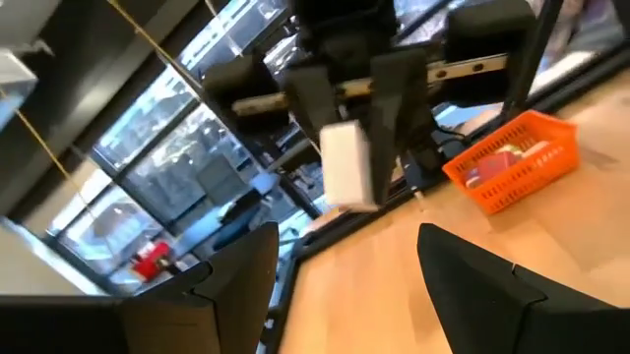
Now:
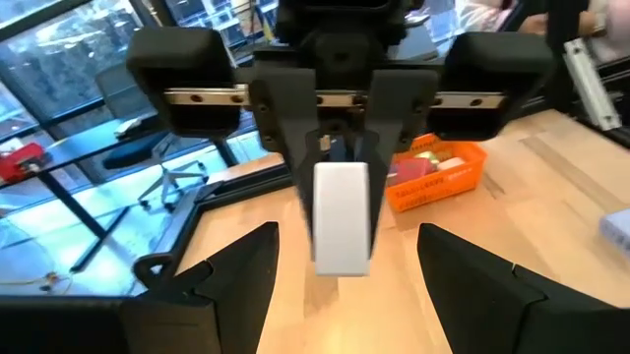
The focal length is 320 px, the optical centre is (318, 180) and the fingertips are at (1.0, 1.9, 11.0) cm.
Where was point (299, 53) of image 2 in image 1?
[320, 59]
